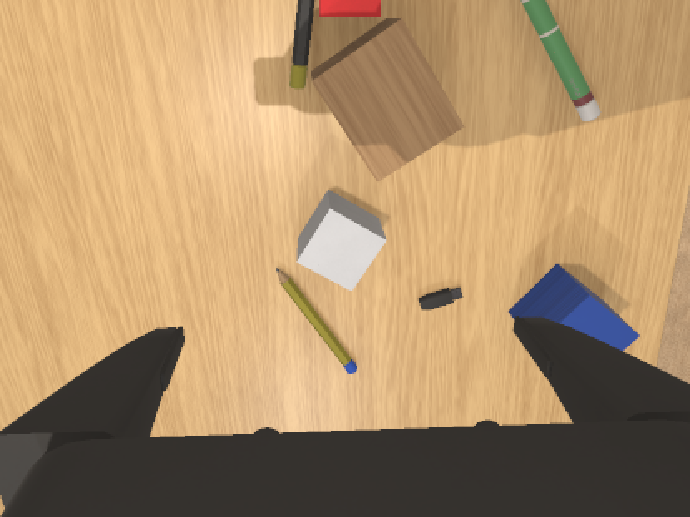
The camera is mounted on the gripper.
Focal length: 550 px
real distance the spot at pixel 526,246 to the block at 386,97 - 6.3 inches.
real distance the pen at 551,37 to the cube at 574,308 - 6.2 inches.
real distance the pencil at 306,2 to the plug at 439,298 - 8.0 inches.
